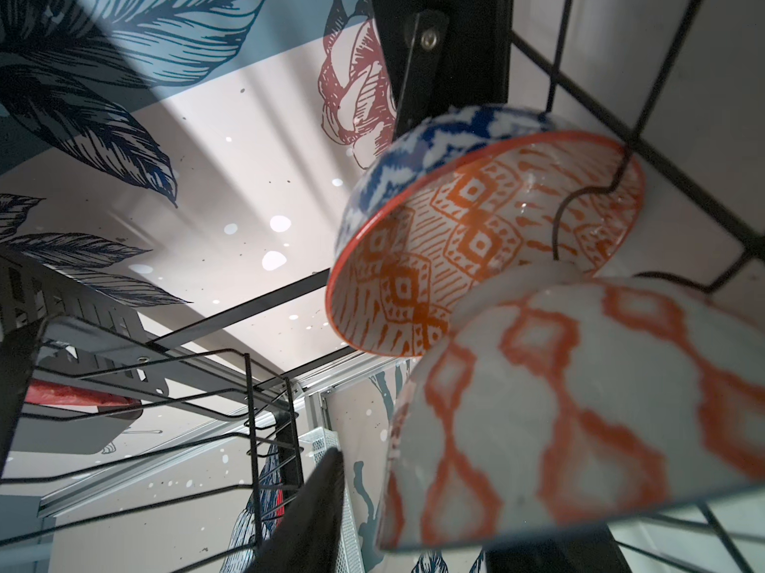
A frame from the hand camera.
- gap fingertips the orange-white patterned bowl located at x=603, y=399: 6.1 cm
